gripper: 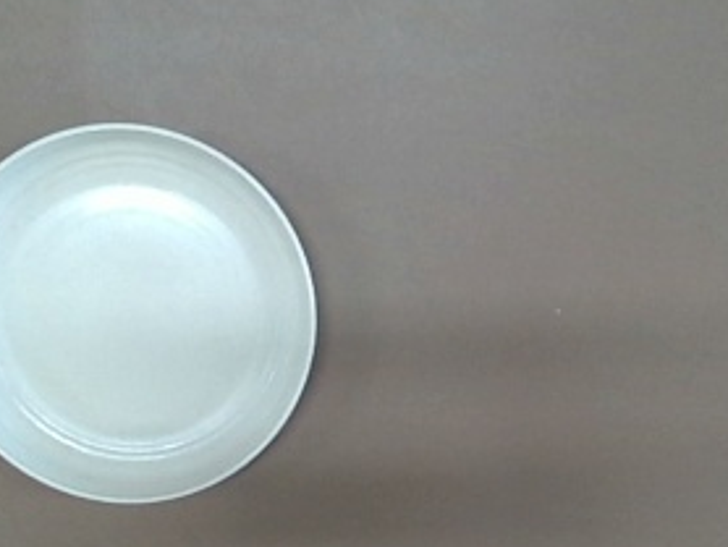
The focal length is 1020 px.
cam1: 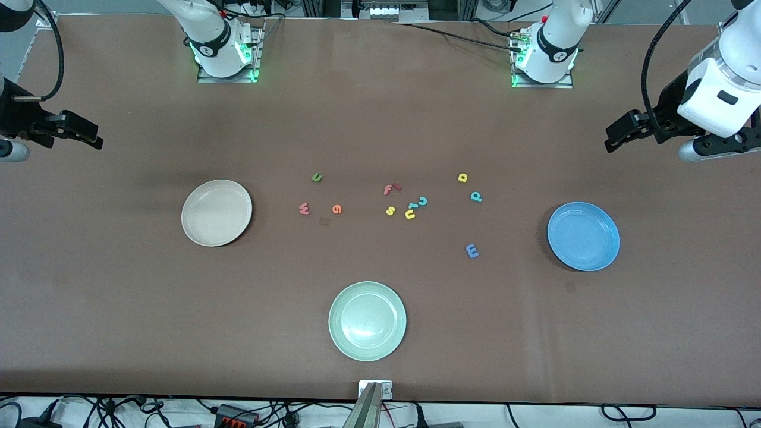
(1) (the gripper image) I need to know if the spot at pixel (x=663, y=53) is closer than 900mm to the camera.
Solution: Yes.
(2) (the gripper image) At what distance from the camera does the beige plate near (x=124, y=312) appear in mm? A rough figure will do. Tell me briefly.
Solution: The beige plate near (x=124, y=312) is at a depth of 534mm.
